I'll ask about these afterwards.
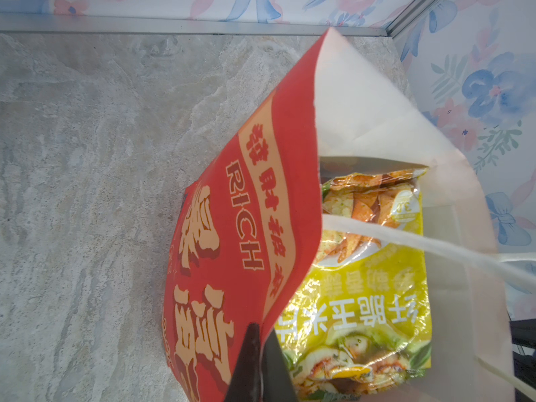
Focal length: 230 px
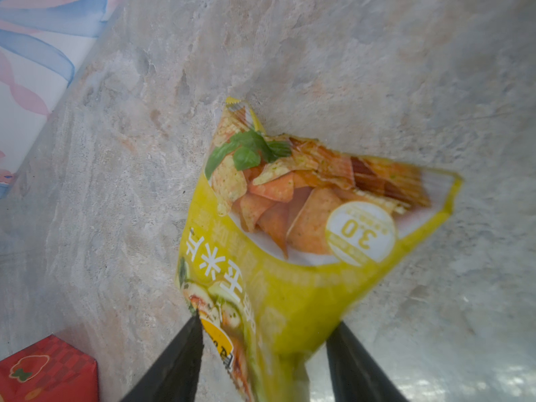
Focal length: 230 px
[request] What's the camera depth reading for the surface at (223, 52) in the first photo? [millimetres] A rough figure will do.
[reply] 384
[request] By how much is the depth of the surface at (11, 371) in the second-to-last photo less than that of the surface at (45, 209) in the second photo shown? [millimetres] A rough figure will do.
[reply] 86
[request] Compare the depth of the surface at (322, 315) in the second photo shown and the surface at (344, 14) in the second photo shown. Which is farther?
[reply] surface at (344, 14) in the second photo shown
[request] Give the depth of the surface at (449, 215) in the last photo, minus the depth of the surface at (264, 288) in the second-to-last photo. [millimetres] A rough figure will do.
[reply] 23
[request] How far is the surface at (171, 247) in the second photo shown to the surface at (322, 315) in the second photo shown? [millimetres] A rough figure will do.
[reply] 151
